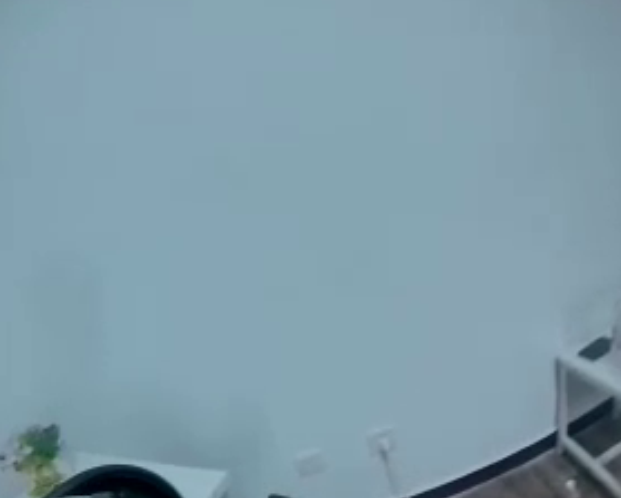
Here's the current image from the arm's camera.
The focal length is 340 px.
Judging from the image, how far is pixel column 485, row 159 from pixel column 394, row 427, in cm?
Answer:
Around 87.2 cm
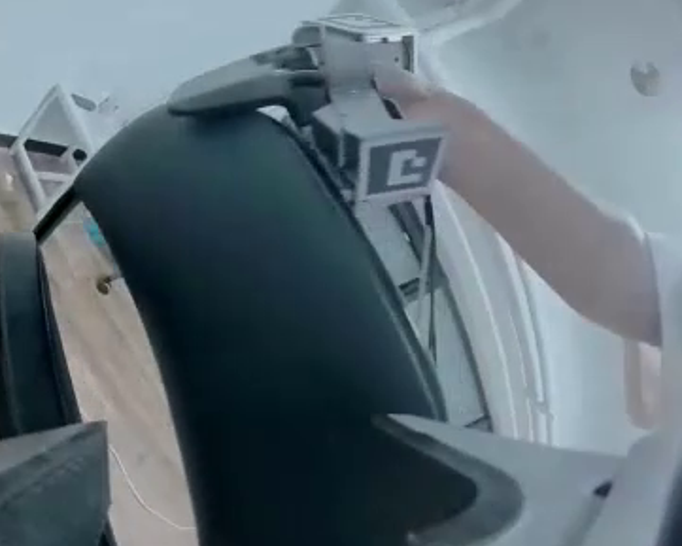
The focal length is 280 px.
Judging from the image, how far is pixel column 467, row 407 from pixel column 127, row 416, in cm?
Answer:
Around 326.7 cm
